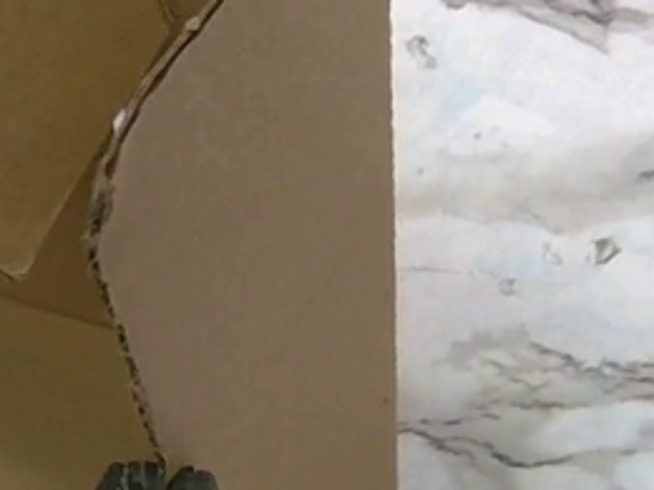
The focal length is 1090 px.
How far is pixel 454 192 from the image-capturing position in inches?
11.72

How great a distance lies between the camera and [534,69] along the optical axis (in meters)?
0.313

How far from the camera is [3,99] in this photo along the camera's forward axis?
0.522 feet

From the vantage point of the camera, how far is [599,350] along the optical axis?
0.272 meters

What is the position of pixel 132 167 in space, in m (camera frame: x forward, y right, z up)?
(0.103, -0.019, 0.007)

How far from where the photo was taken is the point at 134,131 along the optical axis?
0.102 meters

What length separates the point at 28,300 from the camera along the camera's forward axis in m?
0.290

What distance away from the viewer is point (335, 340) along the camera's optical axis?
17.4cm

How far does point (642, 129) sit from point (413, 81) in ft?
0.205

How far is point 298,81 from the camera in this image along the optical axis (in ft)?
0.419

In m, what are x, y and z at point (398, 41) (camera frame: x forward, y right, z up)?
(0.324, 0.019, 0.058)

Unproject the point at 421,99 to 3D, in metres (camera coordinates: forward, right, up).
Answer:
(0.313, 0.025, 0.040)

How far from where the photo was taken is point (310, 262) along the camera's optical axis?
15.2 centimetres
